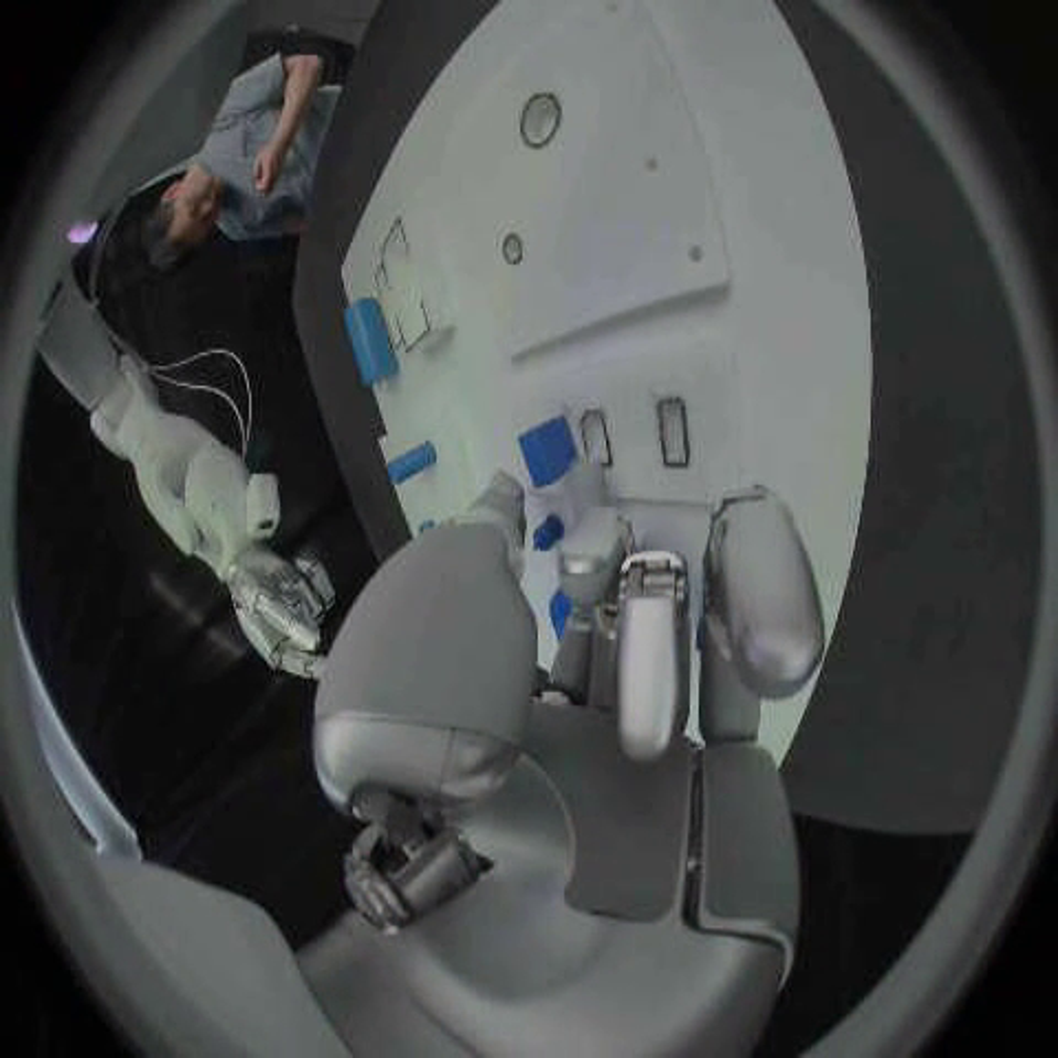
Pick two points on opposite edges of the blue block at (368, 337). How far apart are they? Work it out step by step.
True size ≈ 6.1 cm
Edges: (357, 300), (381, 378)
Size in the image = sqrt((381 - 357)^2 + (378 - 300)^2) = 82 px
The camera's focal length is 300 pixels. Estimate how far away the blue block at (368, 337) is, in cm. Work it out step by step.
Depth = focal length * true size / size in the image = 300 * 6.1 / 82 = 22.3 cm
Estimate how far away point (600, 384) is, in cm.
12.7
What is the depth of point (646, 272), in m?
0.09
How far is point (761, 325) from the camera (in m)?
0.08
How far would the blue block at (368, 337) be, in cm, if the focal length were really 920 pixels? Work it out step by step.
Depth = focal length * true size / size in the image = 920 * 6.1 / 82 = 68.4 cm
